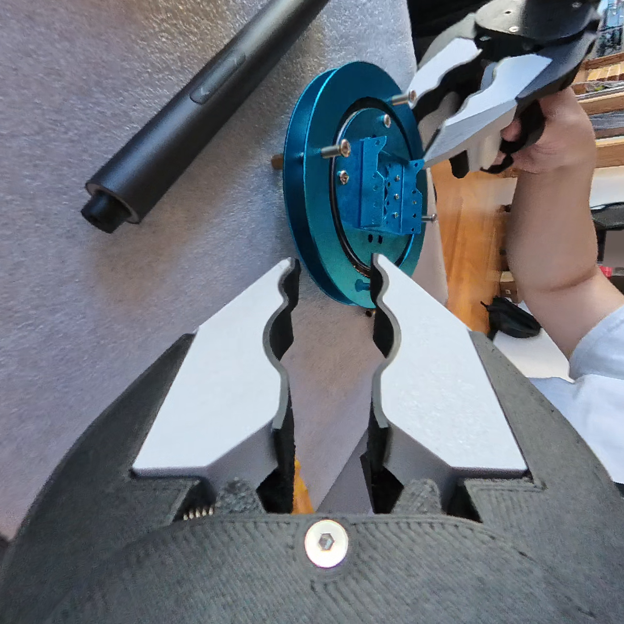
how much further back is the blue bracket at (x=386, y=184) compared to the blue metal disc assembly at (x=316, y=189)
I need it in metres. Answer in a sentence.
Answer:
My estimate is 0.040 m.
Calculate the distance from the spot at pixel (x=47, y=309) to the blue metal disc assembly at (x=316, y=189). I need it in metres. Tell me briefly.
Answer:
Around 0.098 m.
Out of the spot at pixel (x=623, y=402) and the spot at pixel (x=141, y=84), which one is the farther away? Answer in a sentence.
Answer:
The spot at pixel (x=623, y=402) is deeper.
